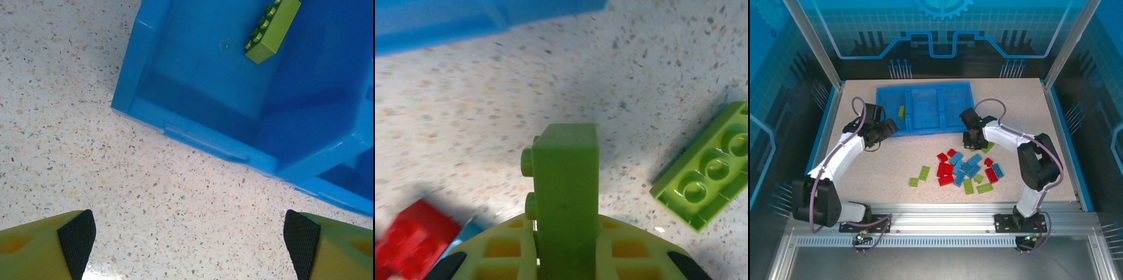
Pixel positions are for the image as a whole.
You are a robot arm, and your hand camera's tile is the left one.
### Find the gripper displacement, left-right and up-down in the camera view, that aligns it with the single yellow-green brick at column 273, row 30. (Unit: centimeters) Reply in plain English.
Just 8 cm right and 7 cm up.

### Can you tell how far the single yellow-green brick at column 273, row 30 is from the camera, in centimeters? Reply in plain English.
Looks like 22 cm.

